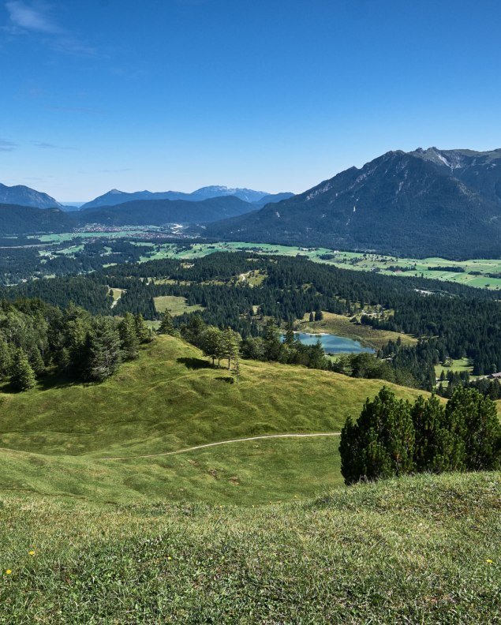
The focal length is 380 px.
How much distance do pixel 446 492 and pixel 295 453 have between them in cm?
5338

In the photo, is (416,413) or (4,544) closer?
(4,544)

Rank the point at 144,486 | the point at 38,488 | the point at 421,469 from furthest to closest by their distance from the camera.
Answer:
the point at 144,486
the point at 38,488
the point at 421,469

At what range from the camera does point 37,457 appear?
202 ft

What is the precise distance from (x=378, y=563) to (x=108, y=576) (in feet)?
38.7

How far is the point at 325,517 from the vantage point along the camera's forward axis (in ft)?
80.1

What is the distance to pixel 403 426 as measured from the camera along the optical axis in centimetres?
4147

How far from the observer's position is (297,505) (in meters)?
31.7

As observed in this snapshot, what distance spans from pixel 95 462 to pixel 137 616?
59.0 m

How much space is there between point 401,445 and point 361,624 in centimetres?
2968

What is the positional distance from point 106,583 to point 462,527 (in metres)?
19.7

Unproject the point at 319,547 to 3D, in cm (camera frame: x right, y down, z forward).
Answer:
(337, 1151, 1886)

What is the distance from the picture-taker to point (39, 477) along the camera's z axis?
5384cm

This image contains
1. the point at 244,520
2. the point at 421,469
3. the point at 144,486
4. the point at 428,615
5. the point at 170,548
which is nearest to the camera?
the point at 428,615

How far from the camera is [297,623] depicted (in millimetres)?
13789

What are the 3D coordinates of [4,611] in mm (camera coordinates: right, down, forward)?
(-9310, 11295, 14547)

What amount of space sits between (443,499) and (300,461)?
50.8 m

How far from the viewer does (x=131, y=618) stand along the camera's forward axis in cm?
1415

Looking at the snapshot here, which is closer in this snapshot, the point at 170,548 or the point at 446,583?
the point at 446,583

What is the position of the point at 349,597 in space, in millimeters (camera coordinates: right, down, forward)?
(3866, 11181, 15078)

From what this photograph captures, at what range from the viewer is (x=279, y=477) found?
6762 cm

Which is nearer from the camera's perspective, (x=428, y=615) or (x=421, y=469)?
(x=428, y=615)

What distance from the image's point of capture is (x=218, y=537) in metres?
20.1
